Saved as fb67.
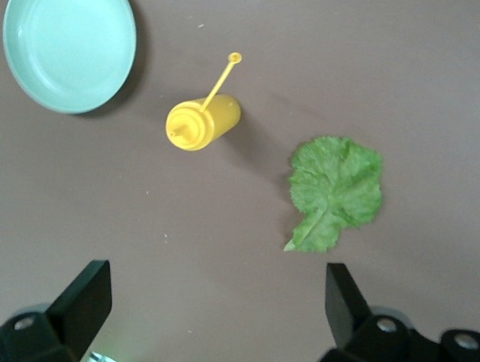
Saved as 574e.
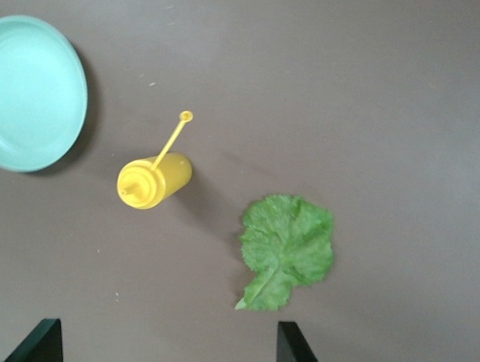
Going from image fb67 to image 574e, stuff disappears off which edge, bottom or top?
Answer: bottom
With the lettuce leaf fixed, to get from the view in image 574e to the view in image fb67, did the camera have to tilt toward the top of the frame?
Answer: no
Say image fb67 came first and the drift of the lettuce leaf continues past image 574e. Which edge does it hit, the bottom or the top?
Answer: the bottom
